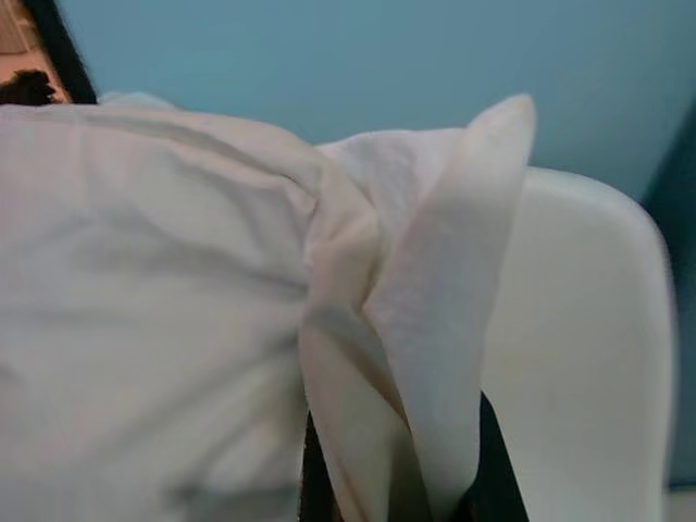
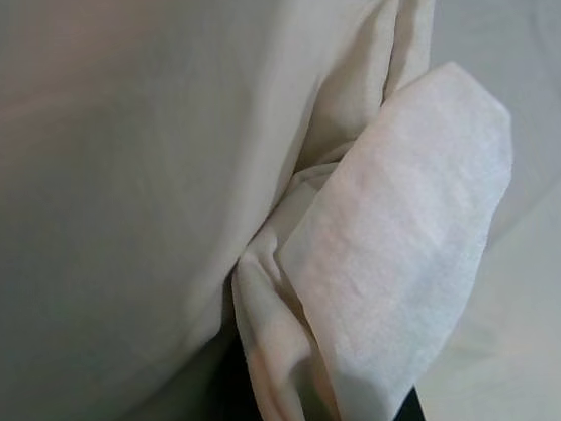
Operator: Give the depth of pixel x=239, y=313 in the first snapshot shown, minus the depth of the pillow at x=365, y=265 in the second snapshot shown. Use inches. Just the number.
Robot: 1.6
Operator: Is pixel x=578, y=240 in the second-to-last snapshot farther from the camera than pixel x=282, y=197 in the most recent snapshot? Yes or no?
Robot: Yes
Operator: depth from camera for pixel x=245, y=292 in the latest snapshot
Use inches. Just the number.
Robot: 2.6
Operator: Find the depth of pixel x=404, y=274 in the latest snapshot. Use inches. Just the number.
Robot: 2.5
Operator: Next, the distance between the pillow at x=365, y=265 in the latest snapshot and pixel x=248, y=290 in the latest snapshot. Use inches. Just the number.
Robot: 0.7
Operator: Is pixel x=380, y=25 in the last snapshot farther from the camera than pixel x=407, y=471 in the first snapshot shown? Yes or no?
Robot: Yes
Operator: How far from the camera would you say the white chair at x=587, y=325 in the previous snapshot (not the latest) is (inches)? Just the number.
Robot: 12.9
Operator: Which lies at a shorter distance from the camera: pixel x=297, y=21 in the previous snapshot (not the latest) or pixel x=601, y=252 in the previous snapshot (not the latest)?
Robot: pixel x=297, y=21 in the previous snapshot (not the latest)
